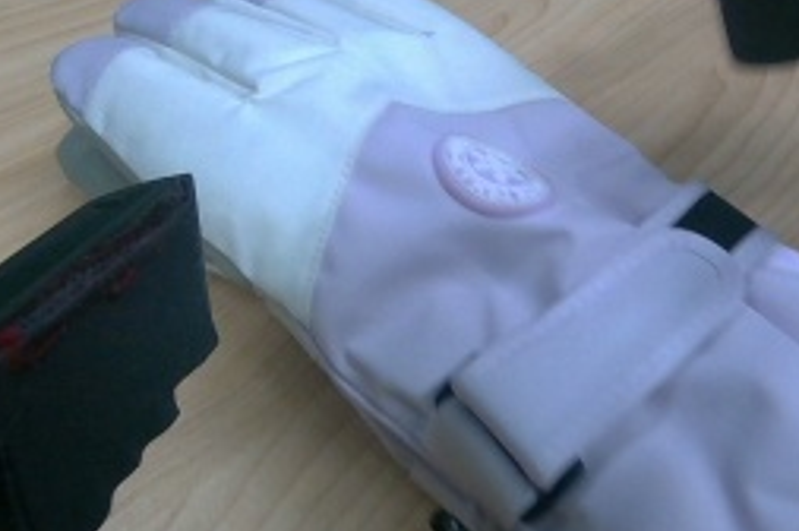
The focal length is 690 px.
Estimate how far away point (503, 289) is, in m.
0.15
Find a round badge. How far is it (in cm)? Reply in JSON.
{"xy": [487, 175], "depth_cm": 15.7}
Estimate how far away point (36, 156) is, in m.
0.24
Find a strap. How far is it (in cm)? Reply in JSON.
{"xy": [598, 355], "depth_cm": 13.7}
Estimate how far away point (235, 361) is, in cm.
19.9
